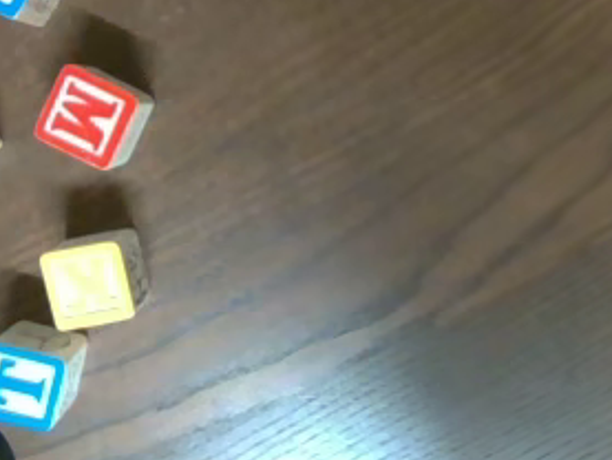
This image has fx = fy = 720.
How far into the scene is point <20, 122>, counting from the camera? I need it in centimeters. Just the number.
29.9
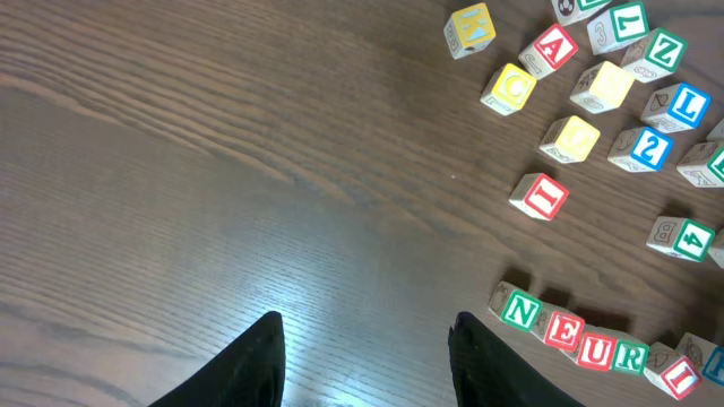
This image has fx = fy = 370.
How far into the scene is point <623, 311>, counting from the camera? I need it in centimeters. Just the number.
34.9
